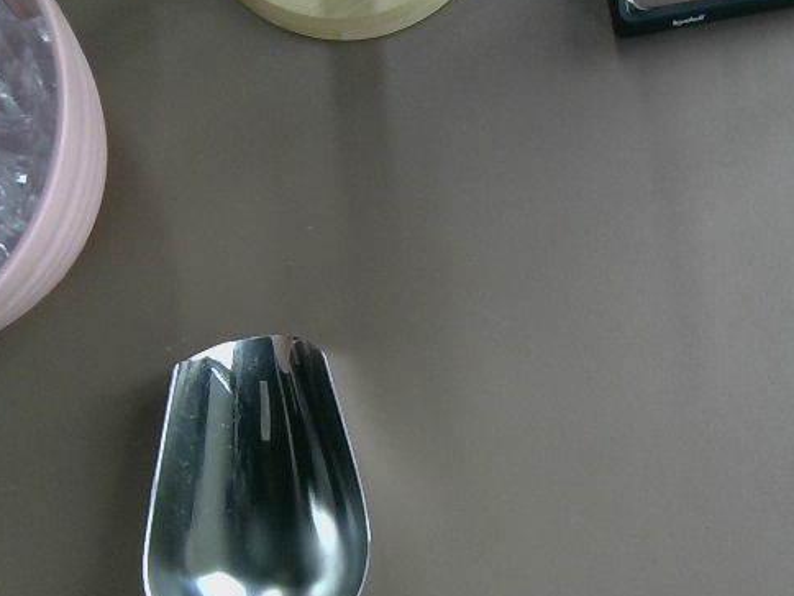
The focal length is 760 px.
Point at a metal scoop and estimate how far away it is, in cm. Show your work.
Position in the image: (260, 536)
Endpoints: (146, 533), (367, 563)
Span in pixels = √((367 − 146)² + (563 − 533)²) = 223 px
Actual span ≈ 9.7 cm
Distance from the camera = focal length × actual span ÷ span in pixels = 760 × 9.7 ÷ 223 = 33.1 cm
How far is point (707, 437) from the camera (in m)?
0.37
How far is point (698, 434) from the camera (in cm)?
36.6
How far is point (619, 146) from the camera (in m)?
0.37
